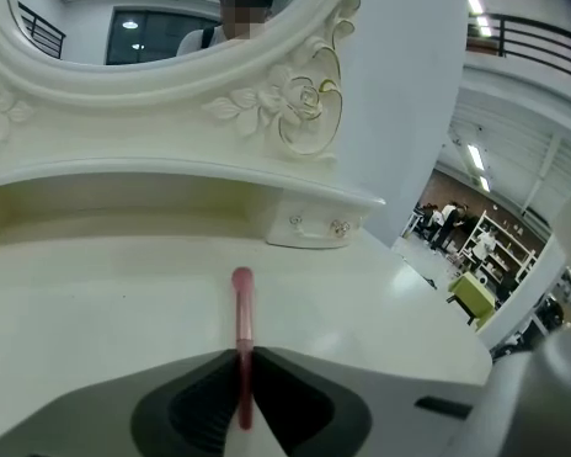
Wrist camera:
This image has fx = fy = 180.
Q: closer one? the thin pink stick seen at <244, 299> / the spot at pixel <351, 322>
A: thin pink stick seen at <244, 299>
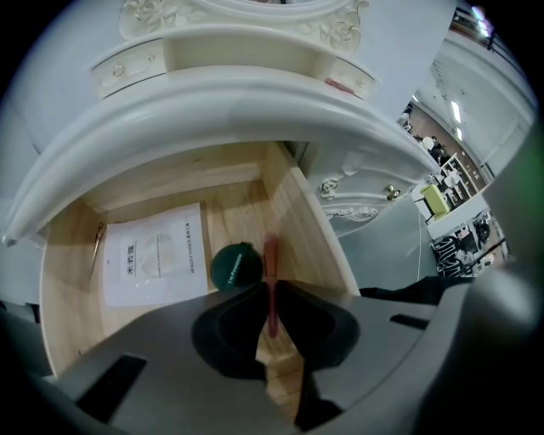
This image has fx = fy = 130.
Q: closer one? the spot at pixel <235, 273> / the thin red stick seen at <270, 255>
A: spot at pixel <235, 273>
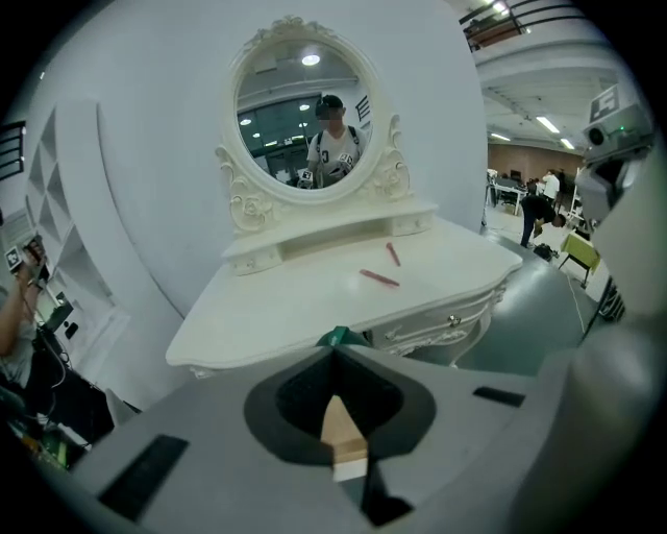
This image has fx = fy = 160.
Q: closer one? the spot at pixel <247, 283> / the spot at pixel <242, 228>
A: spot at pixel <247, 283>
